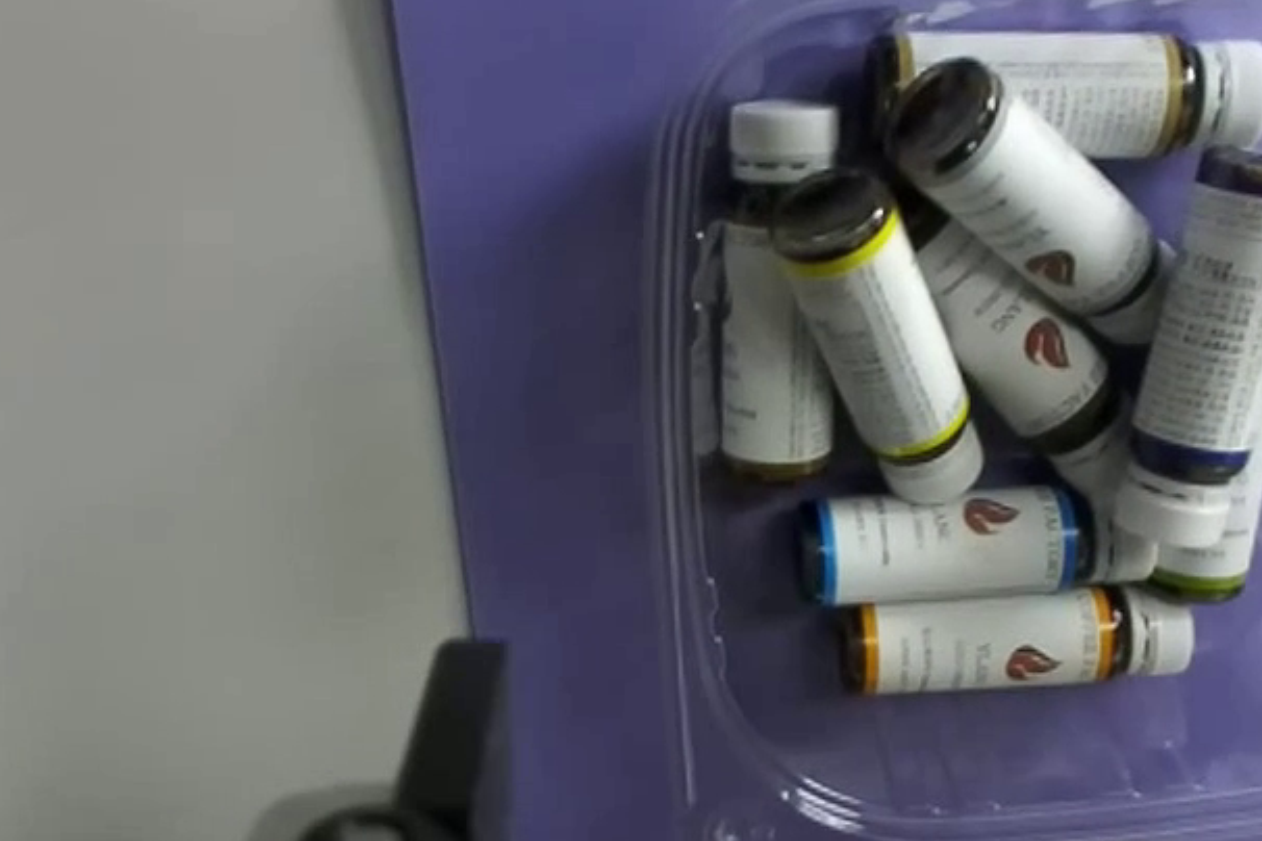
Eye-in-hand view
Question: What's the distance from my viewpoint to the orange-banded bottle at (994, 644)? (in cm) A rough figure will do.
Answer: 34 cm

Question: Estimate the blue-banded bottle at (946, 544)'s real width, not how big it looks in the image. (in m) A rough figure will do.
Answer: 0.02 m

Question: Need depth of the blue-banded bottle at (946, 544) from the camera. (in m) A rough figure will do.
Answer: 0.33 m

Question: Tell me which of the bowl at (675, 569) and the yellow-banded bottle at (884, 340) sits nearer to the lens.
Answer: the yellow-banded bottle

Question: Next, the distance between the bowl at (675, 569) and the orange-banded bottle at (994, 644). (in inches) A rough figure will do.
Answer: 3 in

